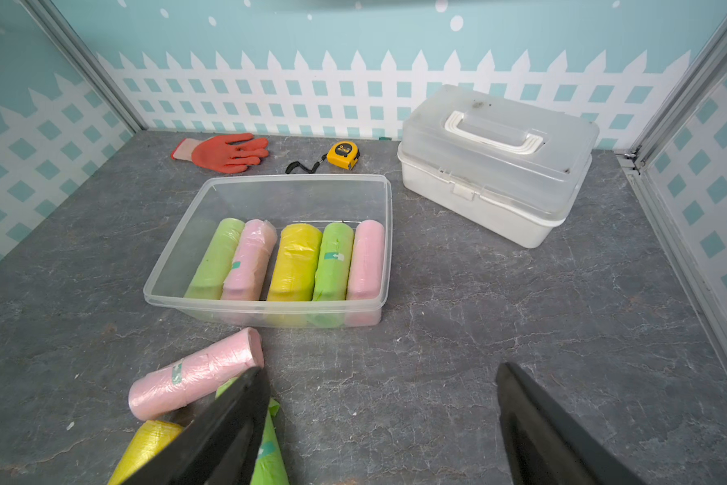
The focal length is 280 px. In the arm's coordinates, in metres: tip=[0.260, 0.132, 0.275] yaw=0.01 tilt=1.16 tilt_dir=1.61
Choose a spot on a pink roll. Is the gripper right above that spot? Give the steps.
Pink roll: pixel (168, 388)
Spot straight below the gripper: (398, 451)
Gap right in the picture: about -0.257 m
Gap up in the picture: about 0.050 m
Picture right, in the arm's axes = (cos(yaw), sin(yaw)) = (cos(0.01), sin(0.01)) = (1.000, 0.010)
Picture up, in the arm's axes = (-sin(yaw), cos(yaw)) = (-0.010, 1.000)
Move = gap right * picture right + gap up * picture up = -0.257 * (1.000, 0.010) + 0.050 * (-0.010, 1.000) = (-0.258, 0.047) m
Target = tip + move = (0.260, 0.132) + (-0.258, 0.047) = (0.002, 0.179) m
Length of the move = sqrt((-0.258)^2 + 0.047^2) = 0.262 m
Lined up (within 0.02 m)? 0.262 >= 0.02, so no
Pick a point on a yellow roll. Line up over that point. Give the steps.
Yellow roll: pixel (157, 432)
Spot straight below the gripper: (398, 451)
Gap right in the picture: about -0.249 m
Gap up in the picture: about 0.011 m
Picture right, in the arm's axes = (cos(yaw), sin(yaw)) = (cos(0.01), sin(0.01)) = (1.000, 0.010)
Picture up, in the arm's axes = (-sin(yaw), cos(yaw)) = (-0.010, 1.000)
Move = gap right * picture right + gap up * picture up = -0.249 * (1.000, 0.010) + 0.011 * (-0.010, 1.000) = (-0.249, 0.009) m
Target = tip + move = (0.260, 0.132) + (-0.249, 0.009) = (0.011, 0.141) m
Length of the move = sqrt((-0.249)^2 + 0.009^2) = 0.249 m
Lined up before the move (within 0.02 m)? 0.249 >= 0.02, so no
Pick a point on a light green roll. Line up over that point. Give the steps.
Light green roll: pixel (212, 272)
Spot straight below the gripper: (398, 451)
Gap right in the picture: about -0.255 m
Gap up in the picture: about 0.186 m
Picture right, in the arm's axes = (cos(yaw), sin(yaw)) = (cos(0.01), sin(0.01)) = (1.000, 0.010)
Picture up, in the arm's axes = (-sin(yaw), cos(yaw)) = (-0.010, 1.000)
Move = gap right * picture right + gap up * picture up = -0.255 * (1.000, 0.010) + 0.186 * (-0.010, 1.000) = (-0.257, 0.183) m
Target = tip + move = (0.260, 0.132) + (-0.257, 0.183) = (0.003, 0.315) m
Length of the move = sqrt((-0.257)^2 + 0.183^2) = 0.315 m
Lined up before the move (within 0.02 m)? 0.315 >= 0.02, so no
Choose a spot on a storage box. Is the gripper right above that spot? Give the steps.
Storage box: pixel (493, 155)
Spot straight below the gripper: (398, 451)
Gap right in the picture: about 0.144 m
Gap up in the picture: about 0.294 m
Picture right, in the arm's axes = (cos(yaw), sin(yaw)) = (cos(0.01), sin(0.01)) = (1.000, 0.010)
Picture up, in the arm's axes = (-sin(yaw), cos(yaw)) = (-0.010, 1.000)
Move = gap right * picture right + gap up * picture up = 0.144 * (1.000, 0.010) + 0.294 * (-0.010, 1.000) = (0.141, 0.295) m
Target = tip + move = (0.260, 0.132) + (0.141, 0.295) = (0.401, 0.427) m
Length of the move = sqrt(0.141^2 + 0.295^2) = 0.327 m
Lined up (within 0.02 m)? 0.327 >= 0.02, so no
